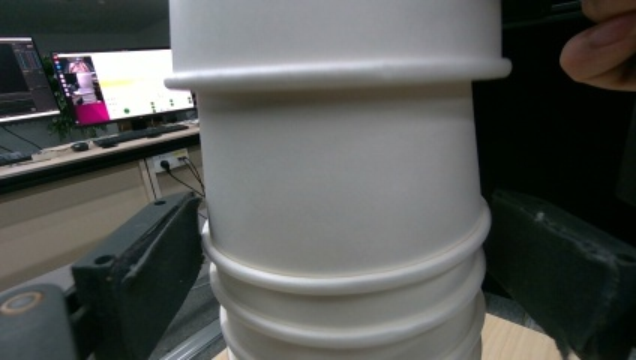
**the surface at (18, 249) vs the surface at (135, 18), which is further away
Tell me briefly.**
the surface at (135, 18)

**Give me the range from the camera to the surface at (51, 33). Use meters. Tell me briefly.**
The camera is 4.74 metres from the surface at (51, 33).

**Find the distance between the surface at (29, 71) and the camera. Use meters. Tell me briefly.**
Roughly 1.43 metres.

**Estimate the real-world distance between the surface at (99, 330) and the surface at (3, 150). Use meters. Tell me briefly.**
That's roughly 2.01 metres.

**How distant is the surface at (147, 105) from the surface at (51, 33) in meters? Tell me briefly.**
About 4.61 metres apart.

